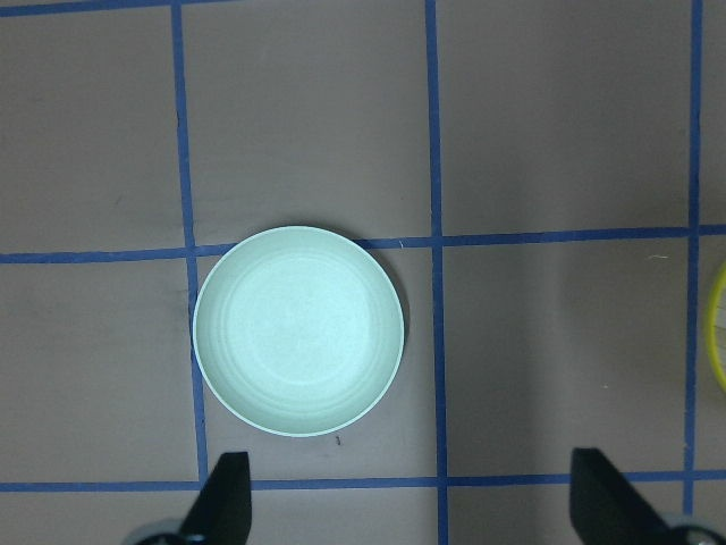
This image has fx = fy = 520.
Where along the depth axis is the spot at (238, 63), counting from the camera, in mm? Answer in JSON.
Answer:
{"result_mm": 504}
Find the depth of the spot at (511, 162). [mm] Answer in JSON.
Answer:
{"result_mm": 500}
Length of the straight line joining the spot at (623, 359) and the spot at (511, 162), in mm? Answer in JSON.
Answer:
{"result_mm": 220}
